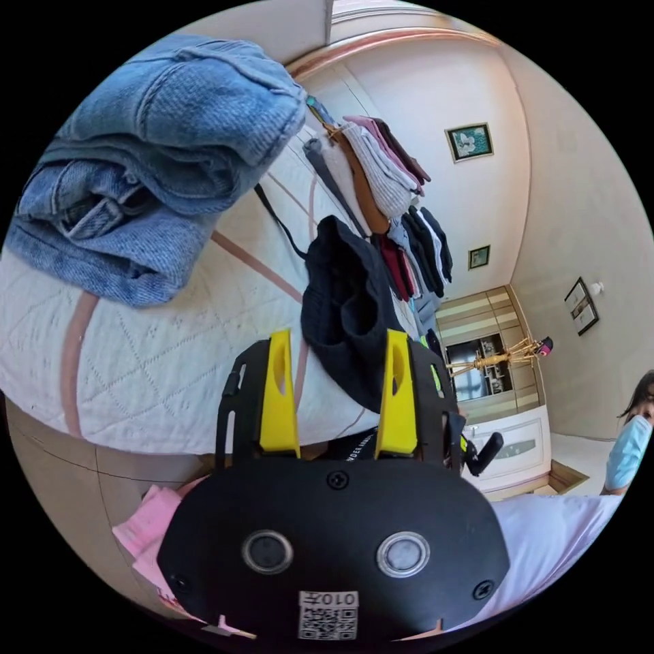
[request] What depth does the camera see point (262, 192) at?
[reply] 25.7 cm
[request] What depth does the camera see point (260, 215) at?
[reply] 24.3 cm
[request] What depth does the camera see point (187, 365) at?
[reply] 14.0 cm
[request] What depth does the camera see point (189, 415) at?
[reply] 14.3 cm
[request] What depth does the camera see point (473, 203) at?
[reply] 223.7 cm
